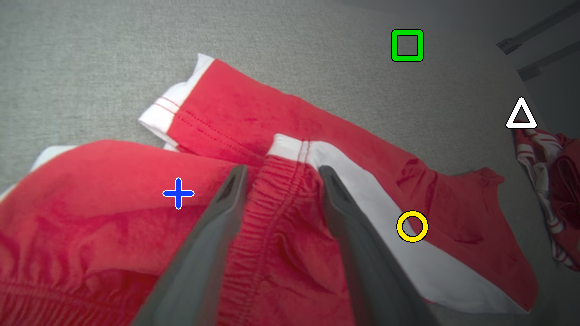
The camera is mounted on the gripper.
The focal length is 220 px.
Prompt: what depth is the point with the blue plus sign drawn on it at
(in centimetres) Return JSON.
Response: {"estimate_cm": 9.9}

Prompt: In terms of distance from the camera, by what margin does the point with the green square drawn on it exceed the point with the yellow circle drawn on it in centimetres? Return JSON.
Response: {"estimate_cm": 11.5}

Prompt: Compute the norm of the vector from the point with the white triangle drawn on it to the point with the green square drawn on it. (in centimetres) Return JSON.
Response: {"estimate_cm": 22.6}

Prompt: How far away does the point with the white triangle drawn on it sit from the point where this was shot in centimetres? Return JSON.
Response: {"estimate_cm": 31.6}

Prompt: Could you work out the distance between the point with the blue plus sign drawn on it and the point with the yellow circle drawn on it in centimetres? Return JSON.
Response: {"estimate_cm": 14.1}

